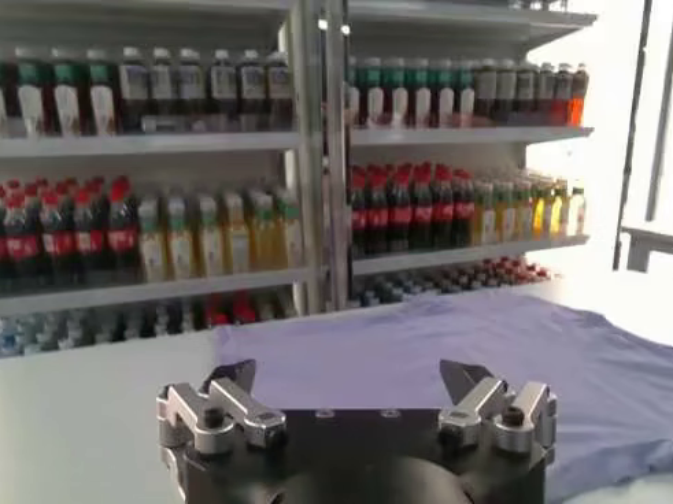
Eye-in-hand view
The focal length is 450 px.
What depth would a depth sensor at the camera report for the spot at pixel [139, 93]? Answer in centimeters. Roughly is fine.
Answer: 70
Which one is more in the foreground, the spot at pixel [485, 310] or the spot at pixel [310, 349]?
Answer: spot at pixel [310, 349]
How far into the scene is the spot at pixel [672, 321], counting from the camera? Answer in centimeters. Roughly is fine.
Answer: 59
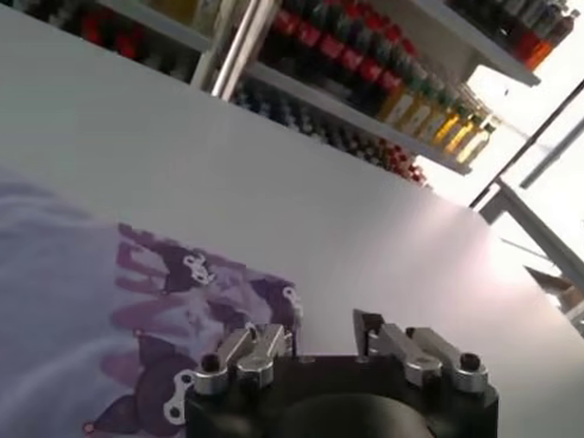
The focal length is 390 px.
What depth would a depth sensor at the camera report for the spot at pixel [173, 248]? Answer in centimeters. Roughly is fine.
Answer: 30
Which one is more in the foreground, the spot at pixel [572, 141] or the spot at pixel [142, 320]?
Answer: spot at pixel [142, 320]
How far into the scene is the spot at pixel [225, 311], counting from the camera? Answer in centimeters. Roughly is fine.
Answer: 28
